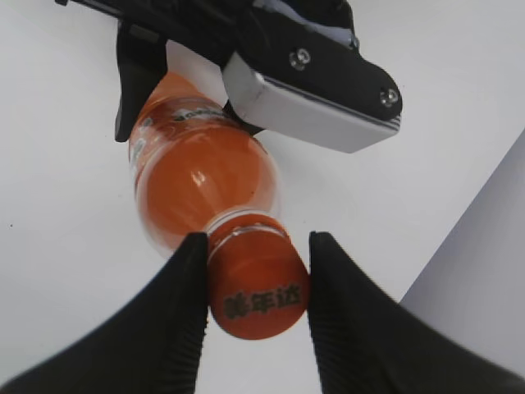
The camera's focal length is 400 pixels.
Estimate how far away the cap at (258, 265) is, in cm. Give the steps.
Actual size: about 3.3 cm
Edges: (258, 220), (258, 338)
Apparent size = 338 - 220 = 118 px
Depth = focal length * actual size / apparent size = 400 * 3.3 / 118 = 11.2 cm
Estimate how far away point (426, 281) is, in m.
0.621
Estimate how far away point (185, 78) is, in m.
0.317
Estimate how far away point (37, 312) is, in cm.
33.9
